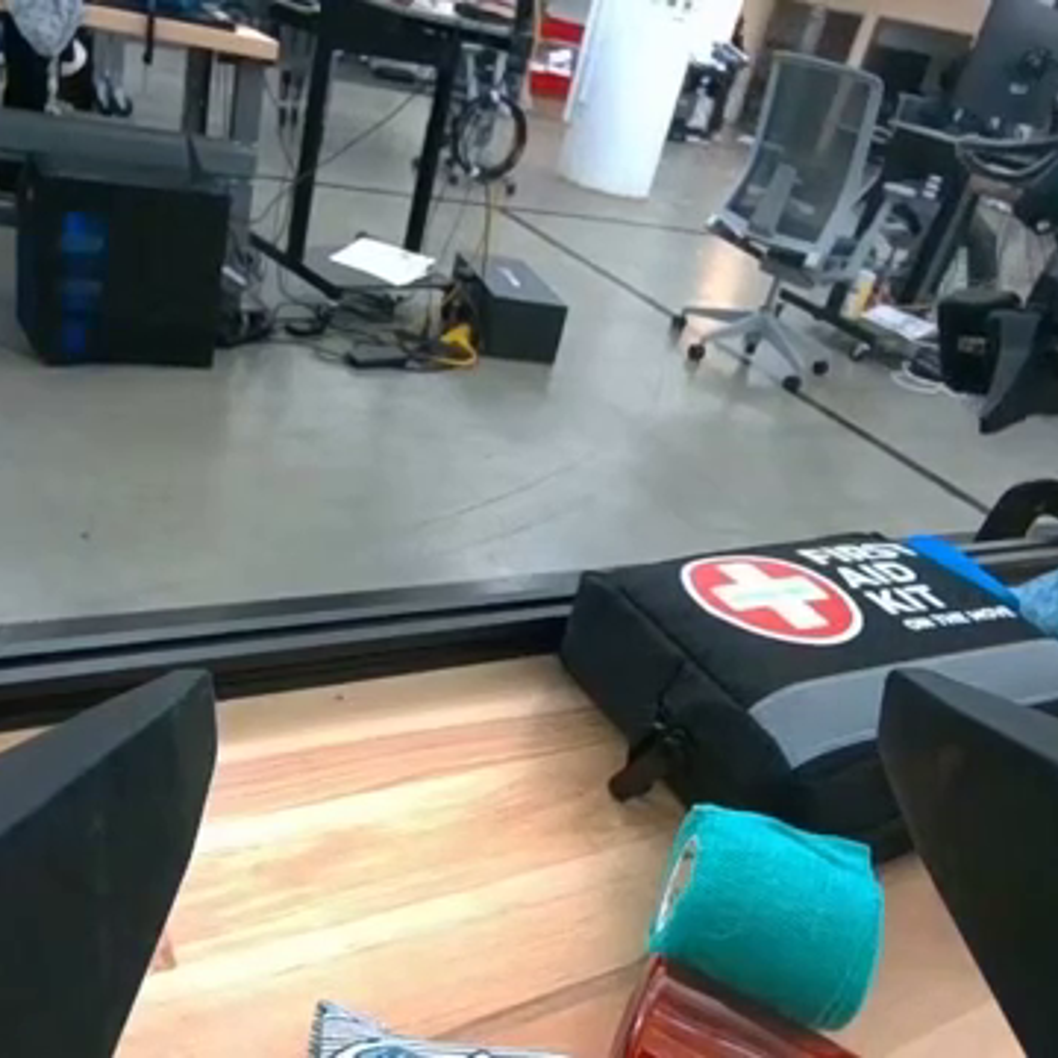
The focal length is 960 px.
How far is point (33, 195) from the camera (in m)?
2.377
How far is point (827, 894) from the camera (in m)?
0.254
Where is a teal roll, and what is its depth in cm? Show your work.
Location: (771, 906)
Opposite edges: (749, 993), (796, 830)
Span in pixels = sqrt((796 - 749)^2 + (993 - 830)^2) = 170 px
True span: about 4.5 cm
Distance from the camera = focal length * true span / span in pixels = 960 * 4.5 / 170 = 25.4 cm
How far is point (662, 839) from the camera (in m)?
0.322
